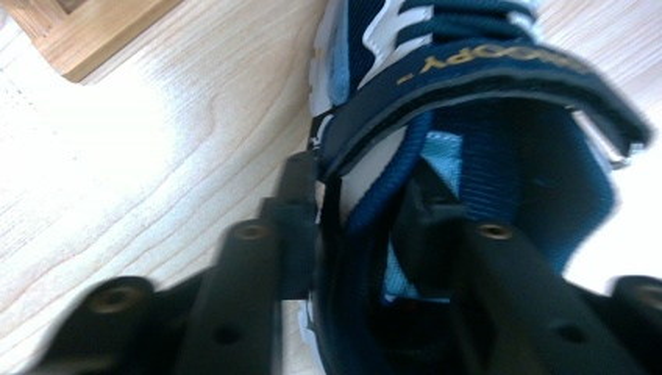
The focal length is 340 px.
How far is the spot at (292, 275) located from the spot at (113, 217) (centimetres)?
approximately 12.7 cm
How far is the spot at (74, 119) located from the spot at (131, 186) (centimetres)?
approximately 4.3 cm
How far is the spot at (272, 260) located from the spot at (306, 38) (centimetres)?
approximately 13.3 cm
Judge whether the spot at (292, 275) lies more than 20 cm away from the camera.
nope
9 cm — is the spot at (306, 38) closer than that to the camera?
nope
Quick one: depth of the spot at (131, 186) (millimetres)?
approximately 165 mm
